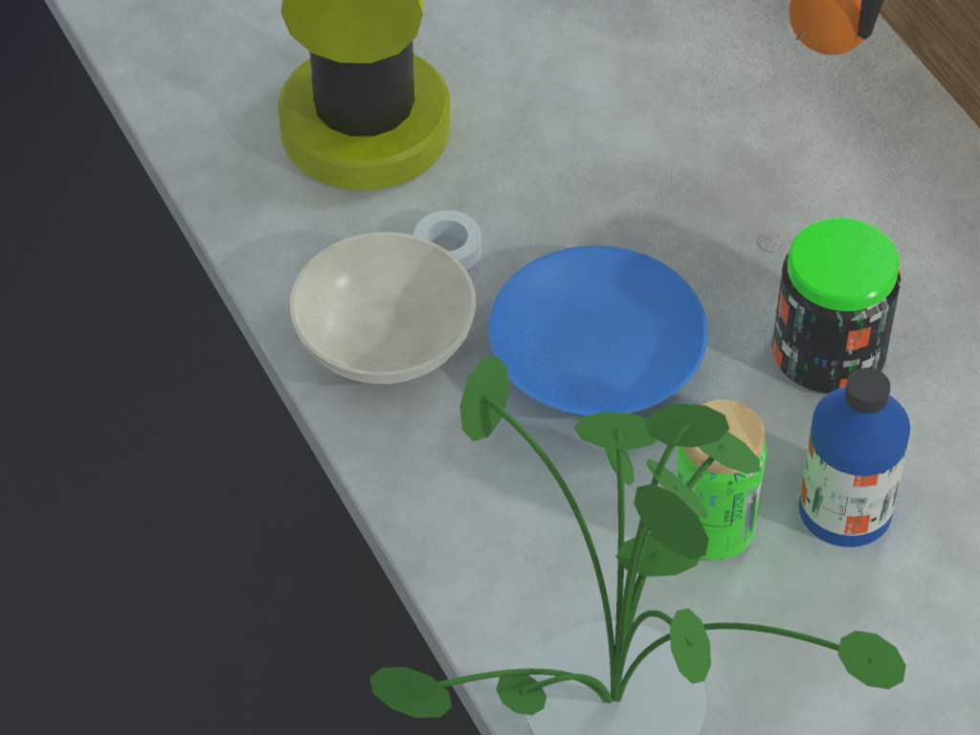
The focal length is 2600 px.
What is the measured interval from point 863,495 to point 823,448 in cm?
4.9

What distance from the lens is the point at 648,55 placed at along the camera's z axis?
7.136 ft

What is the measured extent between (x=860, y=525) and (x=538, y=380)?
27.0 cm

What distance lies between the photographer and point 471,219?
2036mm

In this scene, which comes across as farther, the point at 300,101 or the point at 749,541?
the point at 300,101

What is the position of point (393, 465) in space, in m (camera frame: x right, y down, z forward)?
(-0.071, 0.072, 1.912)

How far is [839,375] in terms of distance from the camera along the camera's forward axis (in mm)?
1929

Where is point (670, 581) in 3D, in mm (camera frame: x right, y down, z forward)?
(128, 152, 1849)

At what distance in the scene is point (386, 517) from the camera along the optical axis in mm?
1884

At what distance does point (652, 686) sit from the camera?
1673mm

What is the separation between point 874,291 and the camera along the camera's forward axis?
1.87 meters

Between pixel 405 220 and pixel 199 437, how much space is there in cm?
78.3

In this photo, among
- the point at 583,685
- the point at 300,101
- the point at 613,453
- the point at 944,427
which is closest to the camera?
the point at 613,453

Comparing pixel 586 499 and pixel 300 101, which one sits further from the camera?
pixel 300 101

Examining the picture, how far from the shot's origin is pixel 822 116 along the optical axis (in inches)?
83.93

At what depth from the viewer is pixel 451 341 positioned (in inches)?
77.31

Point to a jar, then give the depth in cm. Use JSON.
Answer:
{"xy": [835, 303], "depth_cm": 187.1}

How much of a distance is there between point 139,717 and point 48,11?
101.3cm
